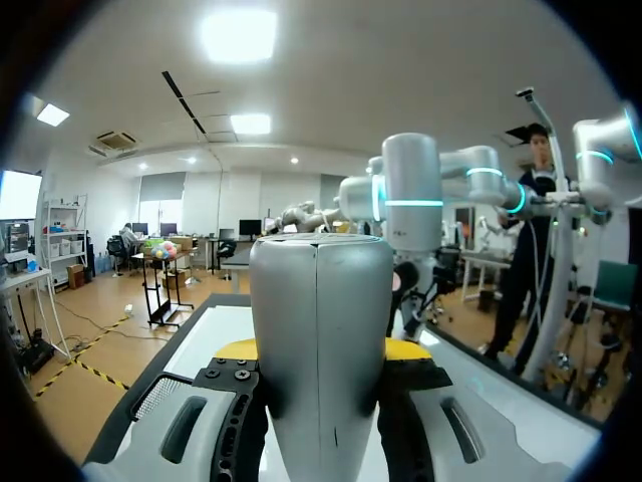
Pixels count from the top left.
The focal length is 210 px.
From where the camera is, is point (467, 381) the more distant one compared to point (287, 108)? No.
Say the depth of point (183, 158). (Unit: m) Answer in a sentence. Point (183, 158) sits about 3.43 meters away.
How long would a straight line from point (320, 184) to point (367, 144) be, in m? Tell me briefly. Around 1.67 meters, point to point.
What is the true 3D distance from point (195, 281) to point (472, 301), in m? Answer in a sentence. I'd say 4.89 meters.
